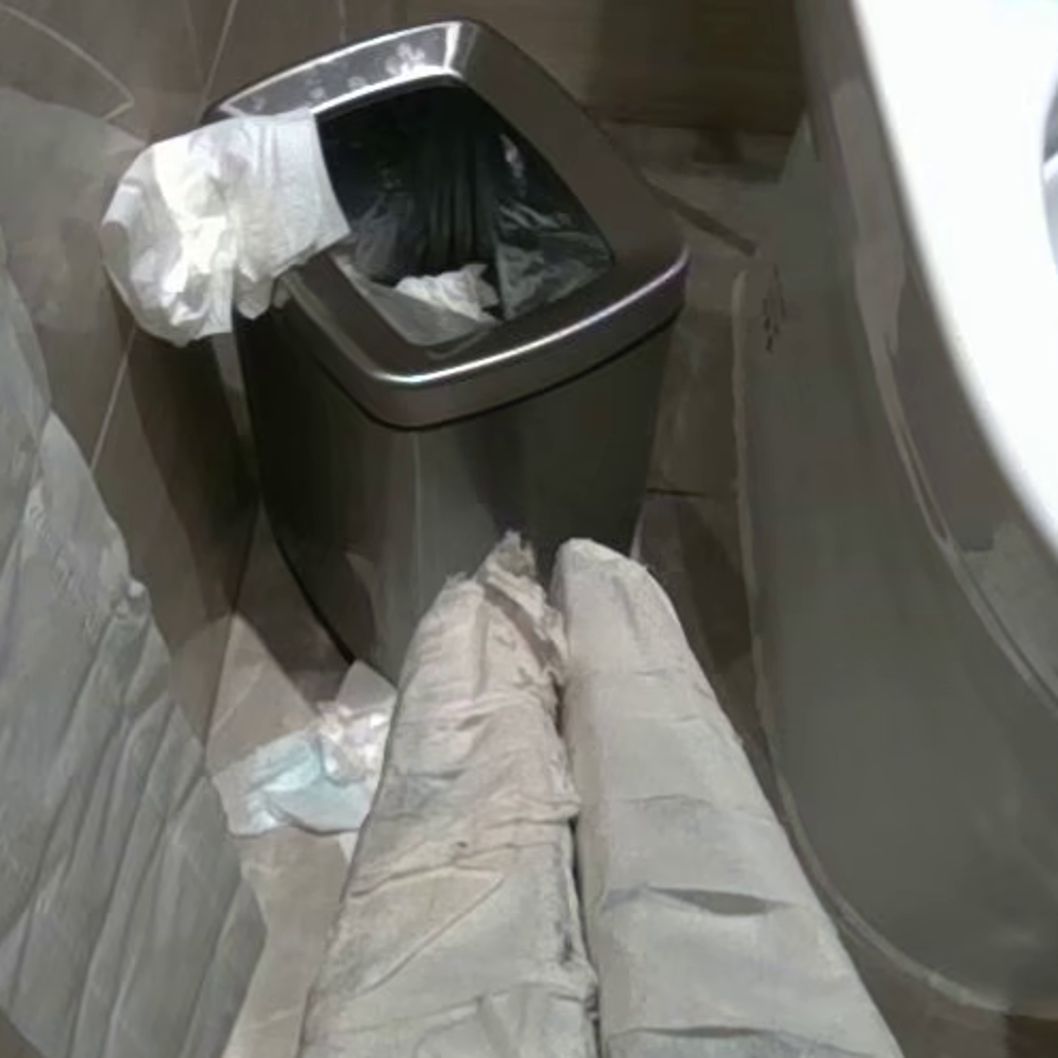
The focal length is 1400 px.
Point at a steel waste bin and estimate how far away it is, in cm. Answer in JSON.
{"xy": [461, 402], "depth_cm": 60.0}
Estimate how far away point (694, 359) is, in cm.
101.4
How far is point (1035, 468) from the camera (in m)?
0.416
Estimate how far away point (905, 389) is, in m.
0.467
